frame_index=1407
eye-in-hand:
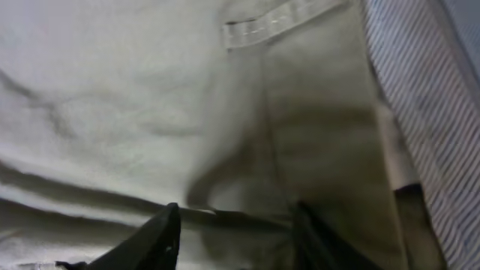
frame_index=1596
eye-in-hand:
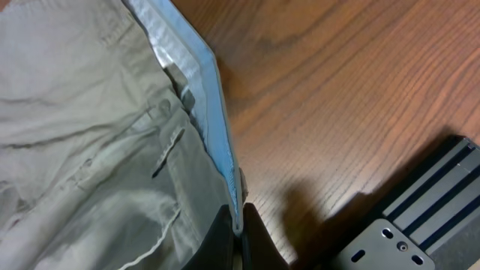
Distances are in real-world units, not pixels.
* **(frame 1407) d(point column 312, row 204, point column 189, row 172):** 5 centimeters.
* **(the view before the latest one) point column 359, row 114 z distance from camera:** 9 centimeters.
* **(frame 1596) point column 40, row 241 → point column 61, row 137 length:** 13 centimeters.
